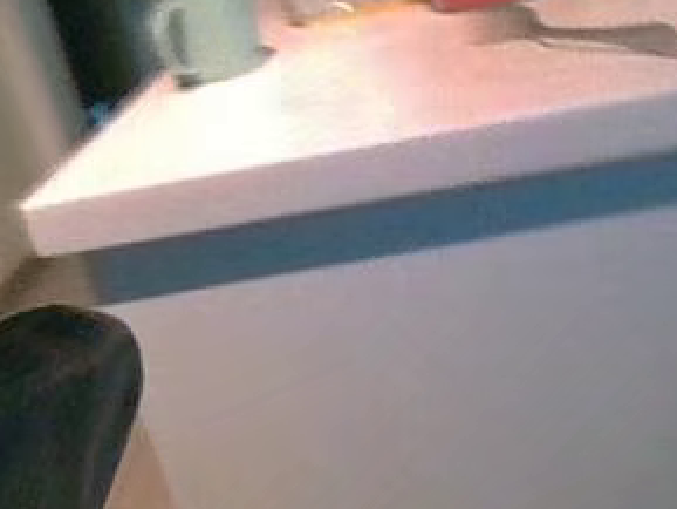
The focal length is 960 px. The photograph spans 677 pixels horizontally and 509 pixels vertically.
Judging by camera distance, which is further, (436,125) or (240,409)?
(240,409)

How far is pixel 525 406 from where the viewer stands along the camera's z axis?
597 millimetres

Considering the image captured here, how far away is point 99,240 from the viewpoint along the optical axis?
55.9 cm

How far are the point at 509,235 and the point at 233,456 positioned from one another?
0.800ft

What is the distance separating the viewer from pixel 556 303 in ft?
1.842

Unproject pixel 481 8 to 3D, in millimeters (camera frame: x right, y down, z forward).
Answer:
(121, -206, 796)

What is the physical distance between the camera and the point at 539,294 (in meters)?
0.559

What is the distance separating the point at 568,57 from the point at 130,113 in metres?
0.335

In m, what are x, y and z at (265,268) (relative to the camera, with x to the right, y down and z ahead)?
(-0.043, 0.008, 0.572)

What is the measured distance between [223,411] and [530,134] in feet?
0.891

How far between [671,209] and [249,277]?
0.813 ft

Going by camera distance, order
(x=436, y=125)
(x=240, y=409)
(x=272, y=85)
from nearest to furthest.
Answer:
1. (x=436, y=125)
2. (x=240, y=409)
3. (x=272, y=85)

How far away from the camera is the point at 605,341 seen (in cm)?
57.0

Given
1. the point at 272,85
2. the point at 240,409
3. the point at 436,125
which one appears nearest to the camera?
the point at 436,125

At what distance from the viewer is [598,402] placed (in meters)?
0.589

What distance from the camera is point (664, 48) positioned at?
0.550 metres

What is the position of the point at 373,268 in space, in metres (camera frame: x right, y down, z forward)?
(0.022, 0.008, 0.564)

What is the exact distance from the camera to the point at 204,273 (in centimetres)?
58.0

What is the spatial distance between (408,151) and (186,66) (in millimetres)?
300

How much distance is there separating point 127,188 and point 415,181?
0.548ft

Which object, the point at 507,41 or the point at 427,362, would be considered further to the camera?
the point at 507,41

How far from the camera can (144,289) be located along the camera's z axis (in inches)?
23.27

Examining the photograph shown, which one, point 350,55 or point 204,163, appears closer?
point 204,163
